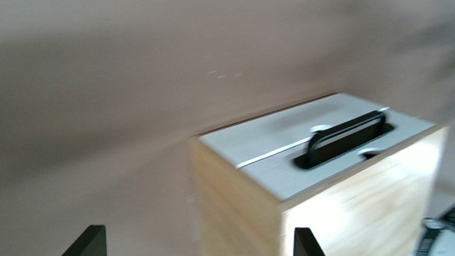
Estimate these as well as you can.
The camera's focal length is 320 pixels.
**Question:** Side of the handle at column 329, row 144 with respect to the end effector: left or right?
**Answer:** Right

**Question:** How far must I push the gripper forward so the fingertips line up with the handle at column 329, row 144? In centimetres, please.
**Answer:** 24.0 centimeters

